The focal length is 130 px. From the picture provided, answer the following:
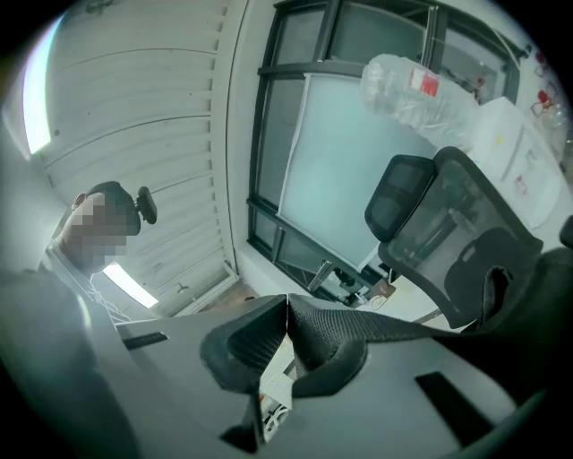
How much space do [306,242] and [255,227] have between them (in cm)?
126.2

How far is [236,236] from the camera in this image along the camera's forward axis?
242.8 cm

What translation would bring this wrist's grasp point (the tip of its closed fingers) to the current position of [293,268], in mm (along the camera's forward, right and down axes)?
(2245, 127, 645)

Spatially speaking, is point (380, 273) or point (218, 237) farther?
point (218, 237)

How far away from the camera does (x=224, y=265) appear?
2.943 meters

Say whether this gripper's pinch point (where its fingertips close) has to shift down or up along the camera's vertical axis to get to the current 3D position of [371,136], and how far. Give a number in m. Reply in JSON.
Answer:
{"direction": "up", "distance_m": 0.787}

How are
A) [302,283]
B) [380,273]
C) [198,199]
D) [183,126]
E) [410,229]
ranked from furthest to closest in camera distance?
1. [302,283]
2. [198,199]
3. [380,273]
4. [183,126]
5. [410,229]

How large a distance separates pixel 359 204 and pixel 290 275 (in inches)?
63.92

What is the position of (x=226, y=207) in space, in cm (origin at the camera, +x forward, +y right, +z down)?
(195.9, -90.5, -32.8)

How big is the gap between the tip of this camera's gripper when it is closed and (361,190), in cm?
126.6

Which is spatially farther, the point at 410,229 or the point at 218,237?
the point at 218,237

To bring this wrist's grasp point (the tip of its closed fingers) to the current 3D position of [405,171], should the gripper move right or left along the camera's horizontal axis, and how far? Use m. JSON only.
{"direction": "right", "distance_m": 0.428}

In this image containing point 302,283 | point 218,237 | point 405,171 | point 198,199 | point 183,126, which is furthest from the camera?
point 218,237

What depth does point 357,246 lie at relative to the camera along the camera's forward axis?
4.408 feet

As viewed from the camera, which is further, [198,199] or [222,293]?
[222,293]

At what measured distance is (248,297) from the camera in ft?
9.433

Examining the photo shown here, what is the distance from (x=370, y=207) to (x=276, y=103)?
62.92 inches

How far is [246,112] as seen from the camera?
48.36 inches

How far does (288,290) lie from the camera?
211.9 centimetres

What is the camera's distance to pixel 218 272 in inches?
116.31

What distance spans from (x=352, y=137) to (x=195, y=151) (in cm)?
167.9

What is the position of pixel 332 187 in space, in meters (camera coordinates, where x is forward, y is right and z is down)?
(1.259, 0.451, -0.403)

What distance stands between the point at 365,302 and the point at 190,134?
283.6cm

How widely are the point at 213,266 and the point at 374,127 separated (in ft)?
11.032

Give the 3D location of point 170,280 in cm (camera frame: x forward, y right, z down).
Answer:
(187.5, -203.1, 89.6)

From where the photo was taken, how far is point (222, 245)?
2.604m

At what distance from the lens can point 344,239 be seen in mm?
1420
